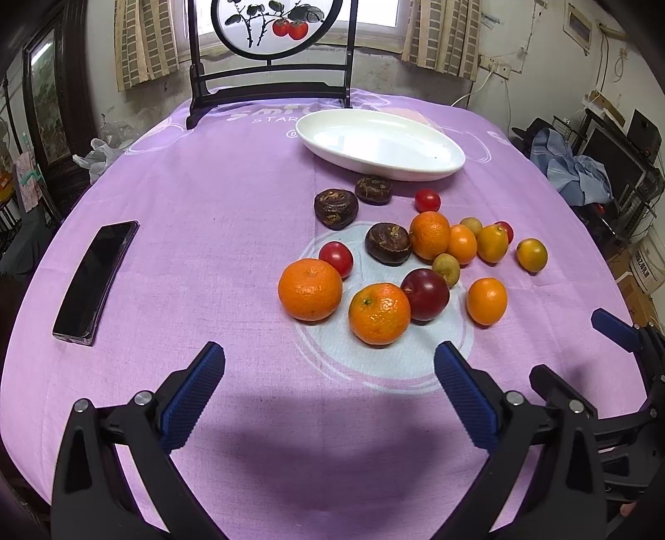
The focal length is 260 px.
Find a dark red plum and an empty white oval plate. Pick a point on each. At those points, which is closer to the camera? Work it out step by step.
Dark red plum: at (425, 294), depth ≈ 17.4 cm
Empty white oval plate: at (333, 154), depth ≈ 26.7 cm
Comparison: 17.4 < 26.7
Closer: dark red plum
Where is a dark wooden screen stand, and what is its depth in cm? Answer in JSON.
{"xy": [270, 87], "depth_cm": 45.1}
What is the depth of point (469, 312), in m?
0.189
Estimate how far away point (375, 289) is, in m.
0.171
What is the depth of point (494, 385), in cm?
7.0
